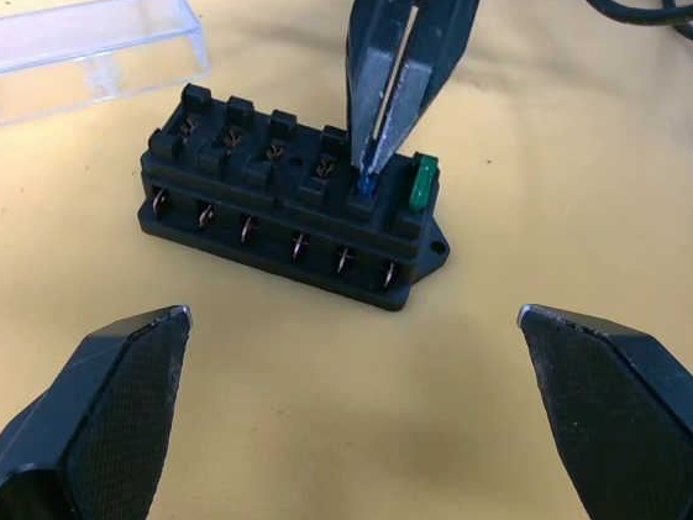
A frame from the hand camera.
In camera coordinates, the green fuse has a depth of 5.3 inches.
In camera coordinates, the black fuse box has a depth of 5.6 inches.
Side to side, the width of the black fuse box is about 1.8 inches.
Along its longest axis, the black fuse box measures 3.9 inches.
